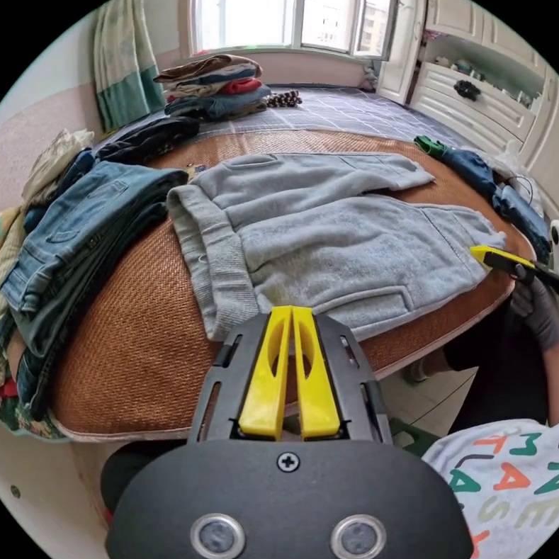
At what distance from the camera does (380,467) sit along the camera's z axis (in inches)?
1.34

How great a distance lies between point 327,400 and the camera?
64 millimetres

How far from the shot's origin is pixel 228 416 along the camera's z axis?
0.06 metres

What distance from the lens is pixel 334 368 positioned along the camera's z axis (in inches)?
3.03

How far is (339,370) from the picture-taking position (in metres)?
0.08

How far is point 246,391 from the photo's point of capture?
0.226ft

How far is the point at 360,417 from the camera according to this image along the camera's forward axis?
0.06 meters

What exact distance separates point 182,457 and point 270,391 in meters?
0.04

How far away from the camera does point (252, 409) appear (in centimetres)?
6.1

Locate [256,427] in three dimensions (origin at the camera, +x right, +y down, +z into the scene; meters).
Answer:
(-0.009, 0.050, 0.055)

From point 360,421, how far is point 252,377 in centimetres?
4.7

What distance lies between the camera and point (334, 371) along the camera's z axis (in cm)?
7.5

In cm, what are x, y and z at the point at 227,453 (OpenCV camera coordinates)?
(-1.6, 4.8, 4.1)

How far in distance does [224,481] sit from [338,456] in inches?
1.28

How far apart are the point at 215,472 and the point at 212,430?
0.058 ft

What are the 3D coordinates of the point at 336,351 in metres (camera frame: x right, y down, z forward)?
(0.026, 0.033, 0.085)

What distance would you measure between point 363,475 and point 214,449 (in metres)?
0.04
